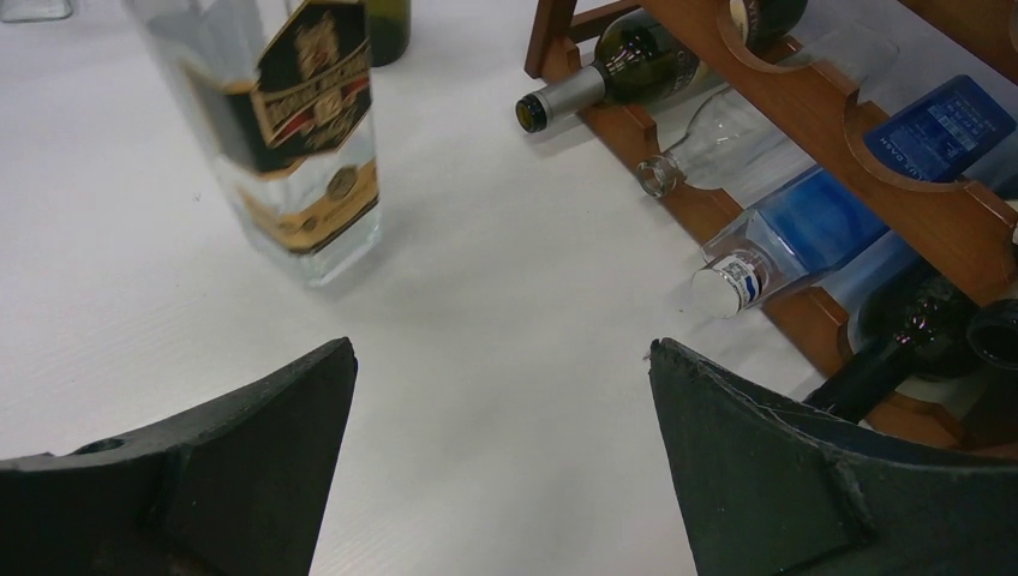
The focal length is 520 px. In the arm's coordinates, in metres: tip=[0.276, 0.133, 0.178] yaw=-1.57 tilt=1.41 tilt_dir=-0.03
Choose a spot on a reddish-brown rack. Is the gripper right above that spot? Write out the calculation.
Reddish-brown rack: pixel (956, 222)
Going straight down, the gripper lands at: (451, 463)
Offset right in the picture ~ 0.228 m
Offset up in the picture ~ 0.093 m
Picture right, in the arm's axes = (cos(yaw), sin(yaw)) = (cos(-1.57), sin(-1.57)) = (0.001, -1.000)
Picture up, in the arm's axes = (-sin(yaw), cos(yaw)) = (1.000, 0.001)
Move = offset right * picture right + offset up * picture up = 0.228 * (0.001, -1.000) + 0.093 * (1.000, 0.001) = (0.093, -0.228) m
Target = tip + move = (0.276, 0.133) + (0.093, -0.228) = (0.369, -0.095) m
Length of the move = sqrt(0.093**2 + (-0.228)**2) = 0.246 m
Lined up (within 0.02 m)? 0.246 >= 0.02, so no
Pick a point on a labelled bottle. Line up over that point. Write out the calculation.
Labelled bottle: pixel (732, 135)
Going straight down, the gripper lands at: (451, 463)
Offset right in the picture ~ 0.194 m
Offset up in the picture ~ 0.235 m
Picture right, in the arm's axes = (cos(yaw), sin(yaw)) = (cos(-1.57), sin(-1.57)) = (0.001, -1.000)
Picture up, in the arm's axes = (-sin(yaw), cos(yaw)) = (1.000, 0.001)
Move = offset right * picture right + offset up * picture up = 0.194 * (0.001, -1.000) + 0.235 * (1.000, 0.001) = (0.235, -0.194) m
Target = tip + move = (0.276, 0.133) + (0.235, -0.194) = (0.511, -0.061) m
Length of the move = sqrt(0.235**2 + (-0.194)**2) = 0.305 m
Already lined up (within 0.02 m)? 0.305 >= 0.02, so no
